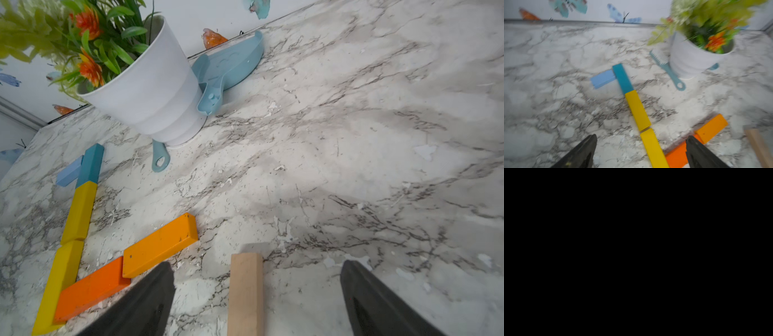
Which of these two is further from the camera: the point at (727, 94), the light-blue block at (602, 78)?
the point at (727, 94)
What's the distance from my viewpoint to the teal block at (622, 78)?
10in
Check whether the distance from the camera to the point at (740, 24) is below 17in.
yep
